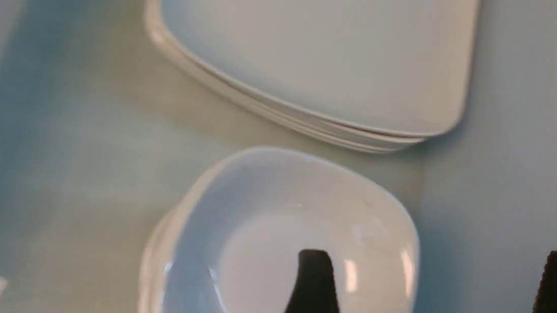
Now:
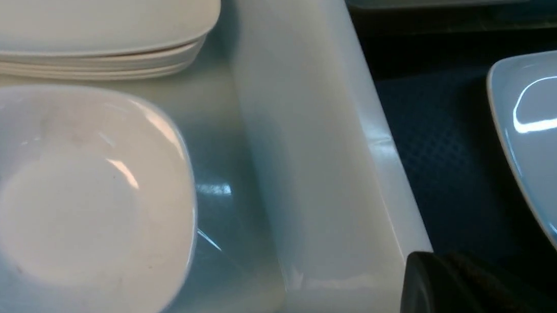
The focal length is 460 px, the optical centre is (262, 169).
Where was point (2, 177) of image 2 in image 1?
[235, 224]
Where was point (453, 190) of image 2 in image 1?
out of view
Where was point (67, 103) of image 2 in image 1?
[315, 176]
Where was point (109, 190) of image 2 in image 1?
hidden
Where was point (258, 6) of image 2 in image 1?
[493, 126]
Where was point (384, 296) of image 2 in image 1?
out of view
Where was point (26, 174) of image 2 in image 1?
[254, 227]
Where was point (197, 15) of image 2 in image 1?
[429, 113]
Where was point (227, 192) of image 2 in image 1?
hidden
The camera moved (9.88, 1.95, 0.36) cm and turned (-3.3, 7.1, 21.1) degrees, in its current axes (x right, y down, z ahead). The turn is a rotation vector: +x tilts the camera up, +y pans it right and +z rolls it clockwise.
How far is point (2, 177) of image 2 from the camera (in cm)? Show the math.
Same point in image 1: (235, 224)
Lens distortion: small
Without the rotation = (235, 224) rotated by (3.3, -7.1, -21.1) degrees = (196, 215)
Disparity in x = 196 − 2 = 194 px
Pixels from centre = 196 − 262 = -66 px
Depth = (focal length × move right − pixels from centre × move ahead) / disparity = (460 × 9.88 − (-66) × 0.36) / 194 = (4544.8 − (-23.76)) / 194 = 4568.56 / 194 = 23.5 cm
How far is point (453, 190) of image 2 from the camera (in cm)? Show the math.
Same point in image 1: out of view, so can't triangulate
Depth ≈ 41.7 cm
